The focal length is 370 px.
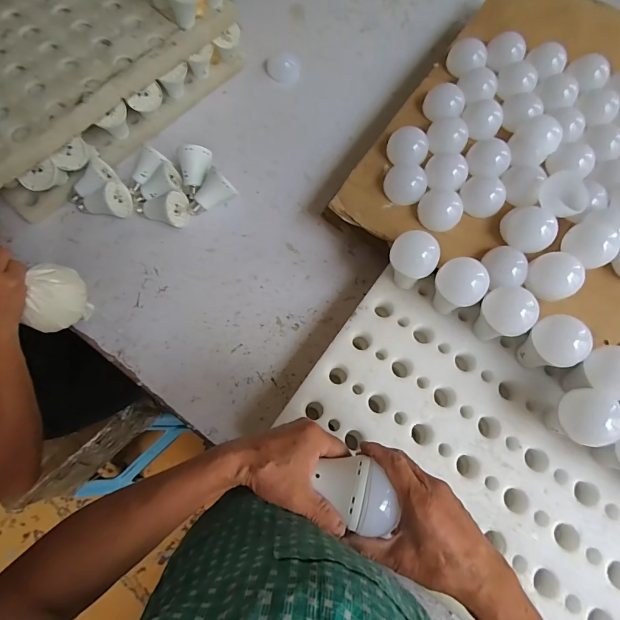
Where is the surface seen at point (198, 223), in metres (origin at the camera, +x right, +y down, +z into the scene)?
(-0.211, -0.164, 0.698)

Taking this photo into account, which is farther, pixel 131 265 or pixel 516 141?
pixel 131 265

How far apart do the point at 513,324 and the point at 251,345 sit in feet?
1.303

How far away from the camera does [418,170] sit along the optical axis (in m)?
0.579

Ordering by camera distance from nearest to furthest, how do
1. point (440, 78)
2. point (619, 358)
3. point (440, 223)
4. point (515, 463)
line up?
point (619, 358) → point (515, 463) → point (440, 223) → point (440, 78)

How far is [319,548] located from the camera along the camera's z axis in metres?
0.360

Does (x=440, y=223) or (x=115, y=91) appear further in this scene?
(x=115, y=91)

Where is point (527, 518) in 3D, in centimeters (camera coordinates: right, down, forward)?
(28.0, 26.8, 47.3)

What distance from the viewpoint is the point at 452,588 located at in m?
0.292

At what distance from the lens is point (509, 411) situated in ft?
1.710

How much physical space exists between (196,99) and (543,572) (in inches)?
39.47

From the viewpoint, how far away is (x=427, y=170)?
0.588m

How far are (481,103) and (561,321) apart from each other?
385 millimetres

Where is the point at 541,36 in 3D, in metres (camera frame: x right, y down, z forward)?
(0.444, -0.526, 0.709)

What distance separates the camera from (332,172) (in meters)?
0.740

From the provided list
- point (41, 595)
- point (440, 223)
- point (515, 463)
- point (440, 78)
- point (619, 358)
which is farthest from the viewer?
point (440, 78)

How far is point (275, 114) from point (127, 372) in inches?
22.96

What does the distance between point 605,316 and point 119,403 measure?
0.894 meters

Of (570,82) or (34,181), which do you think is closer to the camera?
(570,82)

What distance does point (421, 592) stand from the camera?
523 millimetres

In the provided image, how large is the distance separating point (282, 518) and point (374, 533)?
0.145m

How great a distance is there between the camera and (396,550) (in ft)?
1.033

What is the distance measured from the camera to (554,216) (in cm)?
52.2
